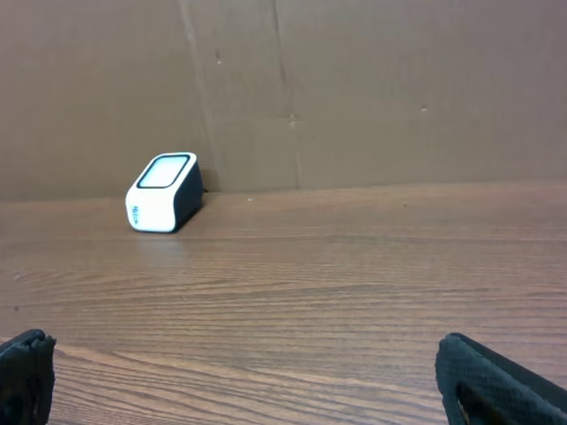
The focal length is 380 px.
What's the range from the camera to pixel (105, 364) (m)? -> 0.346 m.
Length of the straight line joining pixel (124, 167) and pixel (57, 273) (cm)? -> 27.9 cm.
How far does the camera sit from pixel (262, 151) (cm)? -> 64.2 cm.
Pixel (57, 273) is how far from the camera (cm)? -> 51.1 cm.
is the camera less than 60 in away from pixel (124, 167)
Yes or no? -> Yes.
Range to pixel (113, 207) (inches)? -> 27.7 in.
